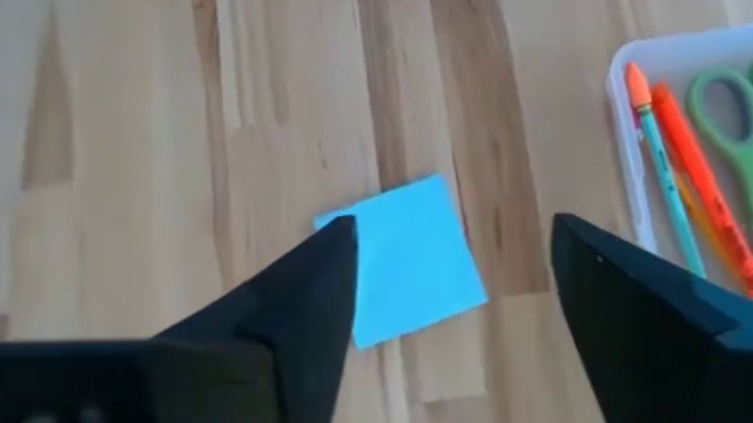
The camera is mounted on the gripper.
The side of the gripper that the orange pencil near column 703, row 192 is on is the right.
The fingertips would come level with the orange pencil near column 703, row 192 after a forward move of 15.5 centimeters.
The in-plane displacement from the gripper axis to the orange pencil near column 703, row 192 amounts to 14.9 centimeters right and 6.3 centimeters down.
